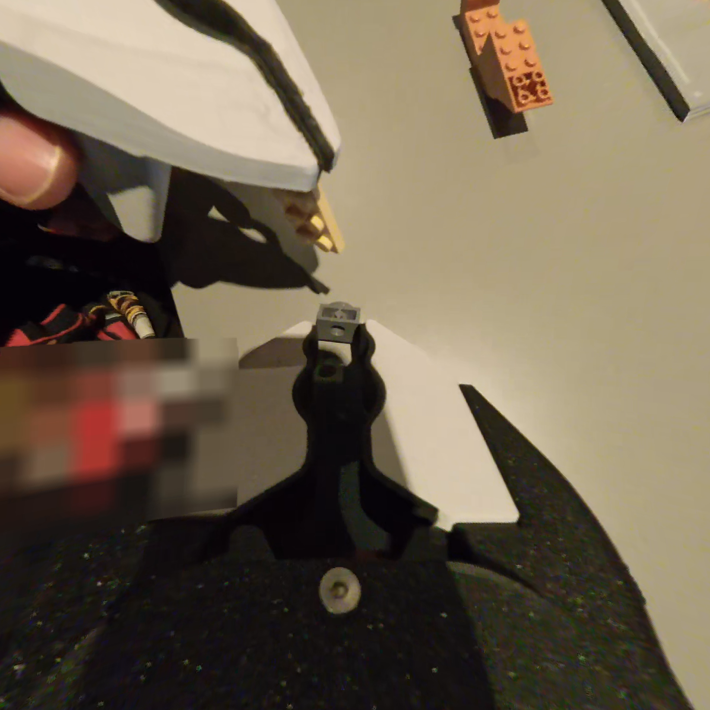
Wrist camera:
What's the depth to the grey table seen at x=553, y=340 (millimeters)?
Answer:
around 146 millimeters
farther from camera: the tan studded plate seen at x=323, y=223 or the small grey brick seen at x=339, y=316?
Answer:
the small grey brick
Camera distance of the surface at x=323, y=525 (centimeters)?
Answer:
around 13.6 centimeters
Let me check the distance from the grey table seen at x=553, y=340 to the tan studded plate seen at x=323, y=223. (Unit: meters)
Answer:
around 0.108 meters
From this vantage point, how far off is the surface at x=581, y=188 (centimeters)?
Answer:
around 15.7 centimeters
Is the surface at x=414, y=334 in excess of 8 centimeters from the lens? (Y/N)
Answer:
Y
